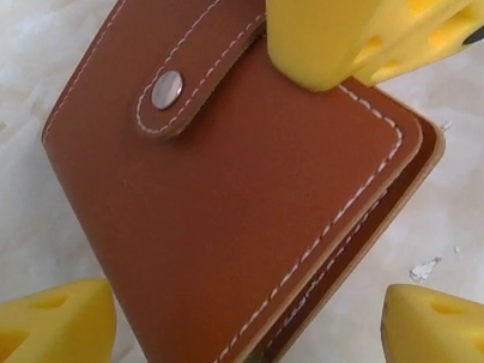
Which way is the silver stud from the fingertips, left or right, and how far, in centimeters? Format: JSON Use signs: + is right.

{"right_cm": -1.9}

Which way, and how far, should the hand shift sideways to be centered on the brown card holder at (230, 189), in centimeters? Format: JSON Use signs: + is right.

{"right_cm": -0.4}

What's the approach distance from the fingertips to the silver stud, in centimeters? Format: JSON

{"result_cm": 3.2}

